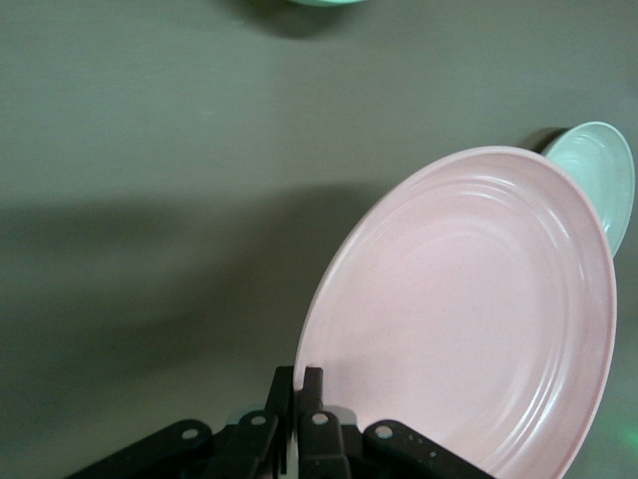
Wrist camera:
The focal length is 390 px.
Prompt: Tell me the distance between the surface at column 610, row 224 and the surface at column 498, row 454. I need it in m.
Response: 0.414 meters.

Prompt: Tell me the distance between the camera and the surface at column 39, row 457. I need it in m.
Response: 0.251 meters.

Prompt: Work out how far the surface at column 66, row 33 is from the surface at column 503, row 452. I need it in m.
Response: 0.328 meters.

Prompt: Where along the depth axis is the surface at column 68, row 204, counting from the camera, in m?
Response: 0.229 meters.

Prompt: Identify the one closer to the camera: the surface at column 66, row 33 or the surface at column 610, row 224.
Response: The surface at column 66, row 33.

